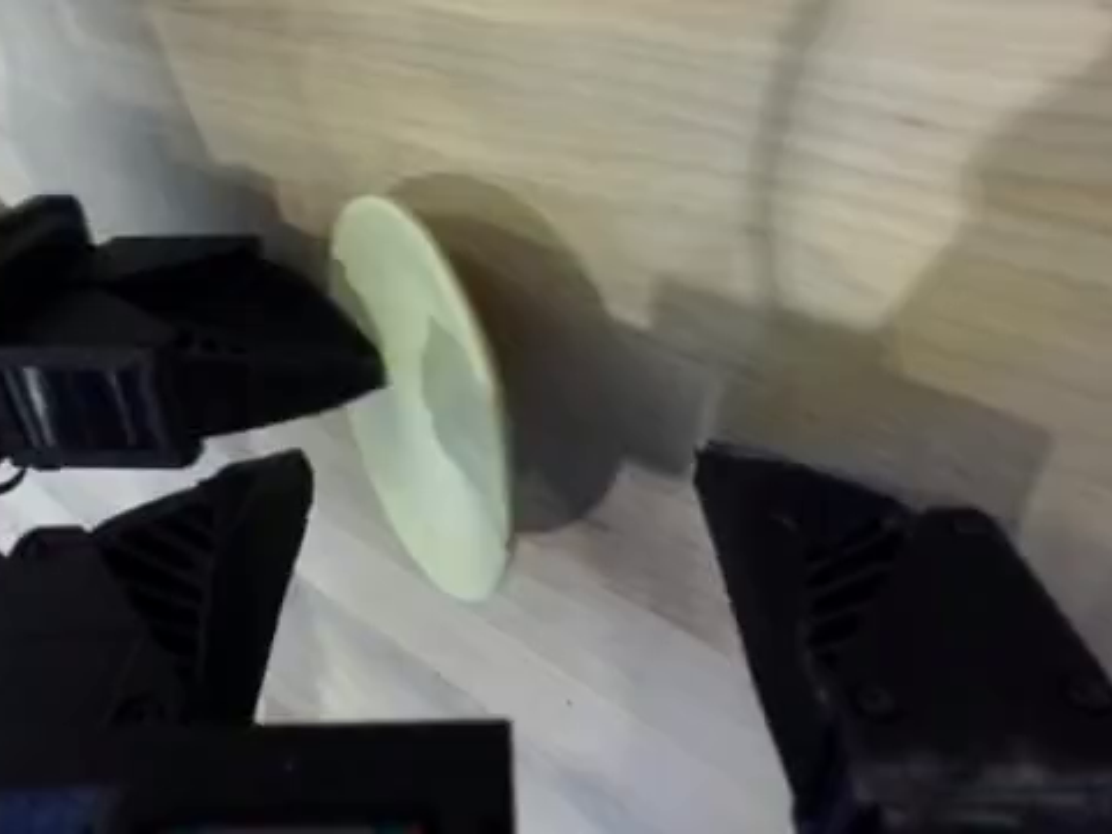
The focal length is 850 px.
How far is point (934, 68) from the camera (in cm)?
14.9
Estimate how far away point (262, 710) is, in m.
0.479
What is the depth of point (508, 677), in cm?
31.0
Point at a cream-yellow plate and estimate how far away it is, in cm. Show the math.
Position in the image: (432, 420)
Opposite edges: (396, 204), (452, 594)
Span in the image = √((452 − 396)² + (594 − 204)²) = 394 px
True span ≈ 11.2 cm
Depth = focal length × true span / span in the image = 850 × 11.2 / 394 = 24.2 cm
